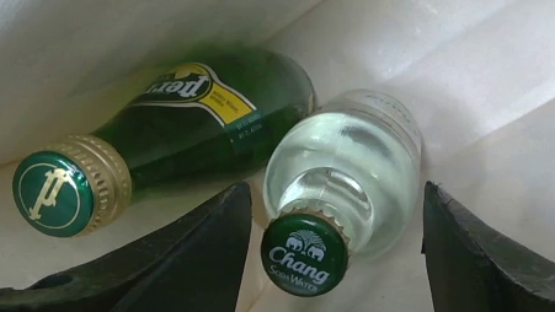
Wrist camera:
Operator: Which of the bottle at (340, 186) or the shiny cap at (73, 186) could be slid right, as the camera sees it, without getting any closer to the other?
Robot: the bottle
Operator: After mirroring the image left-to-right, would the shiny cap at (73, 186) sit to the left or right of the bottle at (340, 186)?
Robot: right
